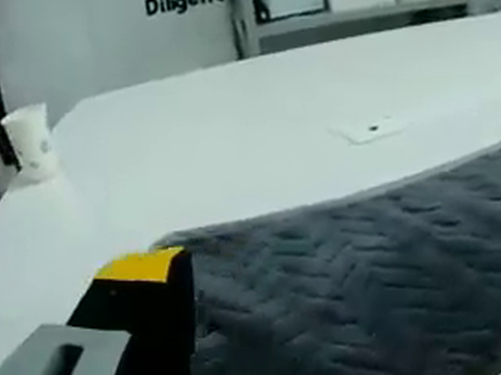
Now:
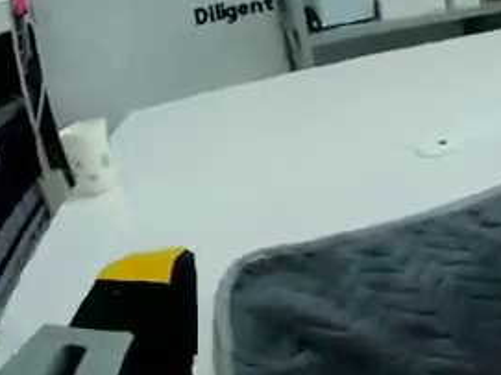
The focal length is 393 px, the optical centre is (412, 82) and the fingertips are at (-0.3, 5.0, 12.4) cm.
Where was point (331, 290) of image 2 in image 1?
[243, 273]
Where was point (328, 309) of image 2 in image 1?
[237, 291]
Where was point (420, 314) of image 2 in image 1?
[329, 300]
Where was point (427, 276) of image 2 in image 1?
[341, 261]
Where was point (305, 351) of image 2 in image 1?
[214, 333]
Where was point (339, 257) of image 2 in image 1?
[254, 240]
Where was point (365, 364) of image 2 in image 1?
[269, 349]
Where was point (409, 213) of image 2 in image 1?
[332, 197]
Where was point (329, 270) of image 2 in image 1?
[243, 253]
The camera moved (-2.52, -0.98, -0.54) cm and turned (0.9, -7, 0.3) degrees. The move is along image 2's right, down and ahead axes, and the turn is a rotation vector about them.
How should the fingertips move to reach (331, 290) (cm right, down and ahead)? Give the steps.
Match in image 1: (243, 273)
Lens distortion: too large to triangulate
Depth by eye ≈ 21.1 cm
Right of the camera ≈ -4.9 cm
Down from the camera ≈ 12.7 cm
From the fingertips = (right, down, depth) - fingertips = (-4.9, 12.7, 21.1) - (-0.3, 5.0, 12.4) = (-4.6, 7.7, 8.7) cm
Would the fingertips close on that exact spot? no
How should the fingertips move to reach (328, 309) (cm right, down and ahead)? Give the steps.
Match in image 1: (237, 291)
Lens distortion: too large to triangulate
Depth by eye ≈ 19.5 cm
Right of the camera ≈ -4.8 cm
Down from the camera ≈ 13.1 cm
From the fingertips = (right, down, depth) - fingertips = (-4.8, 13.1, 19.5) - (-0.3, 5.0, 12.4) = (-4.5, 8.1, 7.1) cm
Would the fingertips close on that exact spot? no
